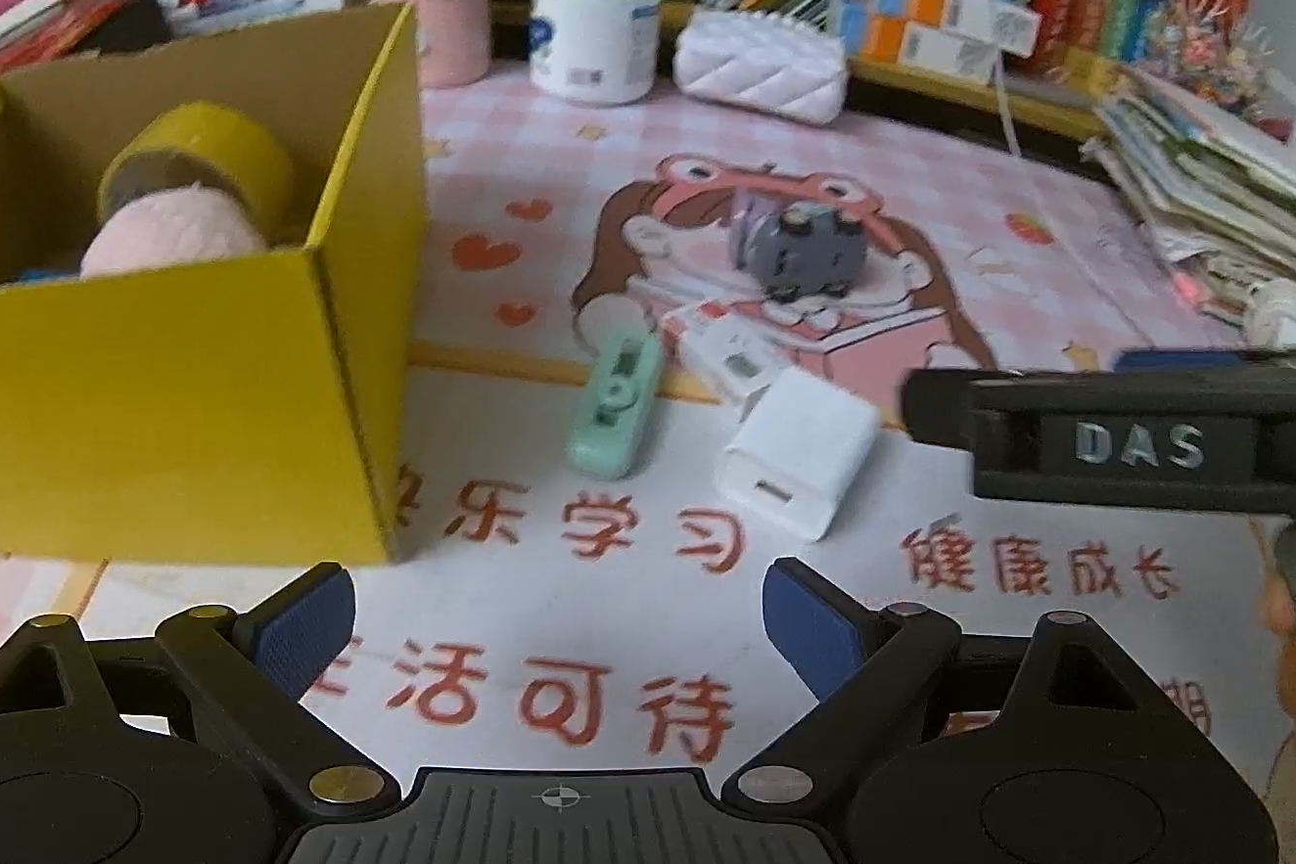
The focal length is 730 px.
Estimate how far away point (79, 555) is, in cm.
21.6
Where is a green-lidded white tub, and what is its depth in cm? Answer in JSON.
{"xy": [596, 28], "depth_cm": 45.9}
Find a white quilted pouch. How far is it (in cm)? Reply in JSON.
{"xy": [763, 63], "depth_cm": 47.3}
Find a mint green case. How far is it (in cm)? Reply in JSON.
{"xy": [616, 405], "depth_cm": 26.3}
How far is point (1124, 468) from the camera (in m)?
0.09
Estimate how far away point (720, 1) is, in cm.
58.6
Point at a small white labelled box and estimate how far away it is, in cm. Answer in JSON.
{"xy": [733, 356], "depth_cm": 28.9}
